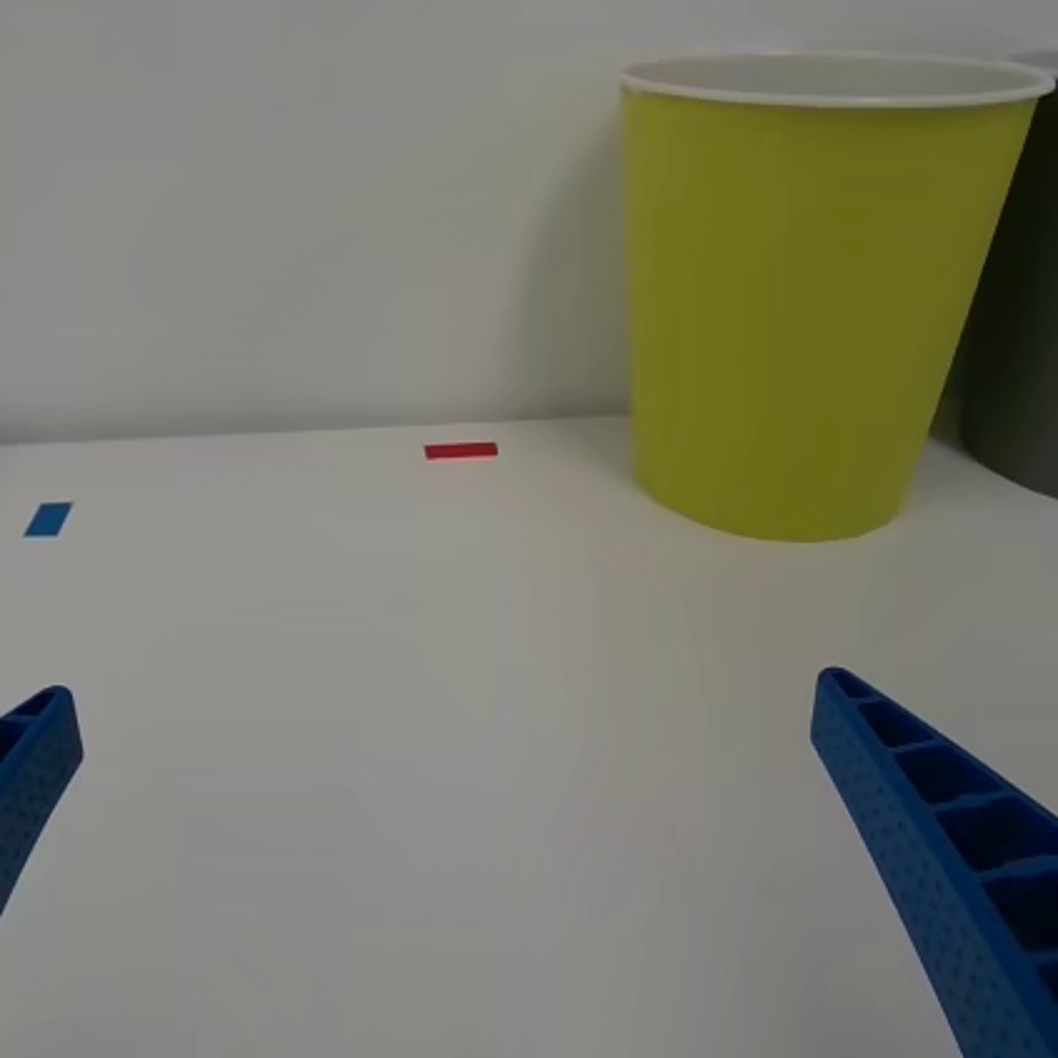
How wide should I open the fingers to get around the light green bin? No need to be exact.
about 7 inches
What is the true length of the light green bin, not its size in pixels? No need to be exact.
about 11 inches
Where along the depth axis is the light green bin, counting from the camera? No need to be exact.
about 18 inches
